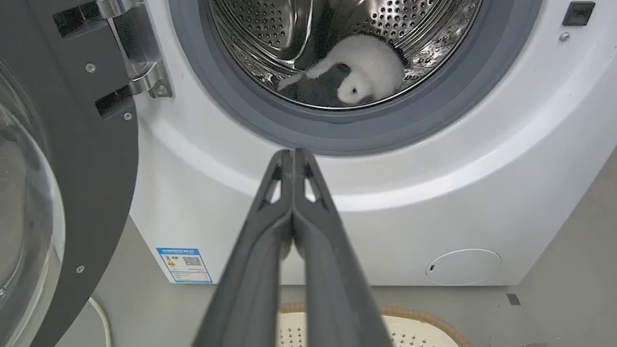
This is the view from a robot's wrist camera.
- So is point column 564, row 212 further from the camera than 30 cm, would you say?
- yes
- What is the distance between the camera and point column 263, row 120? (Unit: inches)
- I'd say 14.9 in.
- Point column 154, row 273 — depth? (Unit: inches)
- Its depth is about 25.8 in.
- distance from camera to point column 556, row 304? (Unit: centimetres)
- 58.7 cm, roughly.
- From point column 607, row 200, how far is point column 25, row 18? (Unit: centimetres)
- roughly 101.4 cm
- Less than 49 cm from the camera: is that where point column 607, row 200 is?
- no
